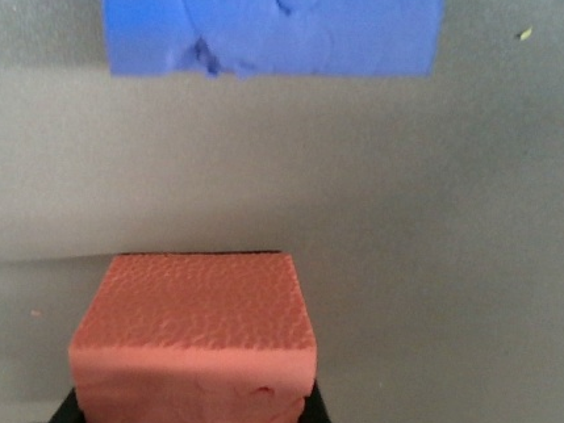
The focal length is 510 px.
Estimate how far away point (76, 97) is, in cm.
15.1
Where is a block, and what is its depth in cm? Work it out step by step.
Position in the image: (192, 351)
Endpoints: (76, 394), (308, 394)
Span in pixels = 308 - 76 = 232 px
Actual span ≈ 5.8 cm
Depth = focal length · actual span / span in pixels = 510 · 5.8 / 232 = 12.8 cm
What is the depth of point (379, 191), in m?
0.17
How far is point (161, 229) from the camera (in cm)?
17.1
